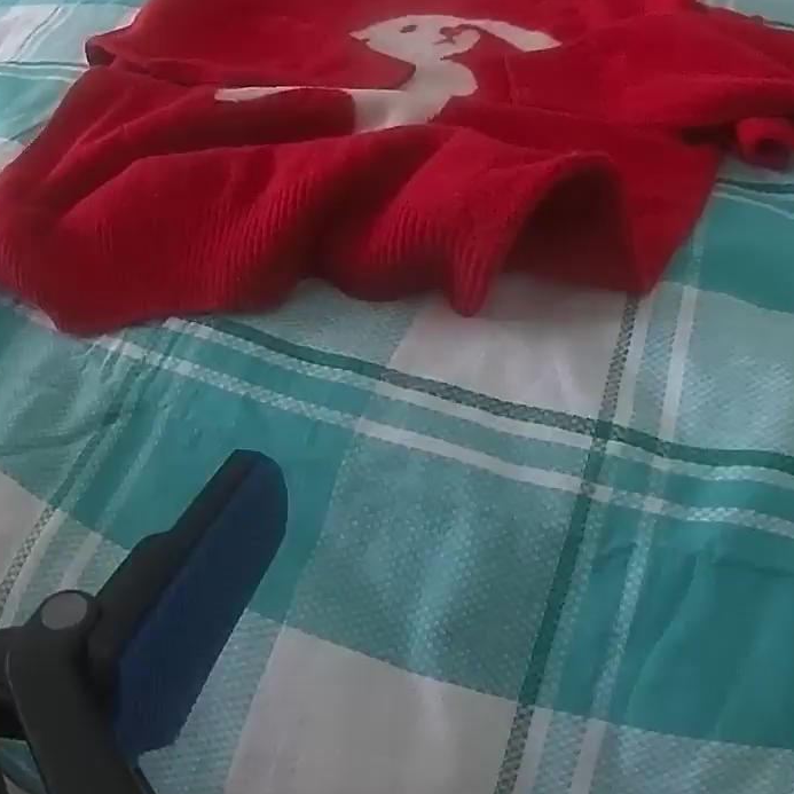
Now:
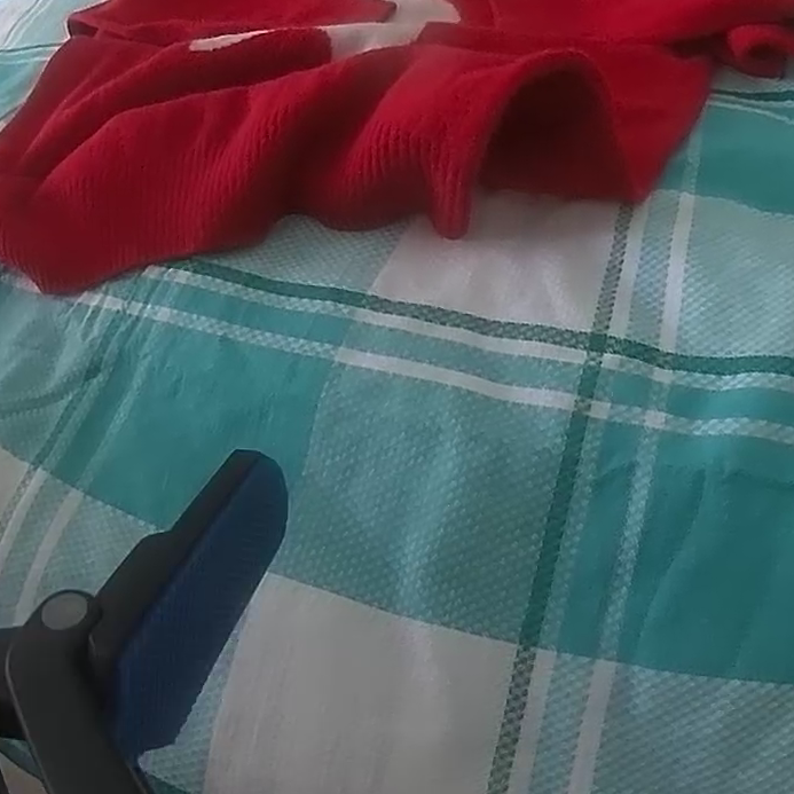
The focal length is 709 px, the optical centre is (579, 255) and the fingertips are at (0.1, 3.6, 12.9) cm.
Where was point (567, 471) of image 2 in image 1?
[570, 548]
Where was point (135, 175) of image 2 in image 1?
[158, 224]
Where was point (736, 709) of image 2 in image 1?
[713, 767]
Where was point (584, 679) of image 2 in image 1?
[577, 735]
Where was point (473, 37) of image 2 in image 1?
[496, 117]
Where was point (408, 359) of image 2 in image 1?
[426, 435]
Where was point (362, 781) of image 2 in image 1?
out of view
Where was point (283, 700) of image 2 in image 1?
[299, 742]
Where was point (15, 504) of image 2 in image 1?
[33, 541]
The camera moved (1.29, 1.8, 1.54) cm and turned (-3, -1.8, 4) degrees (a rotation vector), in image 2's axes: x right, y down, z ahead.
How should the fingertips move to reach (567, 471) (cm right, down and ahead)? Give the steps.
In image 1: (570, 548)
Lens distortion: large, but it has little effect on this depth
Without the rotation = (570, 548) rotated by (3, 1.8, -4) degrees = (611, 505)
Disparity in x = 611 - 567 = 44 px
Pixels from centre = 611 - 579 = 32 px
Depth = (focal length * move right - pixels from centre * move ahead) / disparity = (709 * 1.29 - 32 * 1.54) / 44 = (914.61 - 49.28) / 44 = 865.33 / 44 = 19.7 cm
Right of the camera ≈ -0.3 cm
Down from the camera ≈ 6.2 cm
Offset = (right, down, depth) - fingertips = (-0.3, 6.2, 19.7) - (0.1, 3.6, 12.9) = (-0.4, 2.6, 6.8) cm
If I closed now, would that point be between the fingertips? no
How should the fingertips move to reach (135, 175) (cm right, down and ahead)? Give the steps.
In image 1: (158, 224)
Lens distortion: too large to triangulate
Depth by eye ≈ 24.4 cm
Right of the camera ≈ -17.9 cm
Down from the camera ≈ -3.2 cm
Offset = (right, down, depth) - fingertips = (-17.9, -3.2, 24.4) - (0.1, 3.6, 12.9) = (-18.0, -6.8, 11.5) cm
If I closed now, would that point be between the fingertips? no
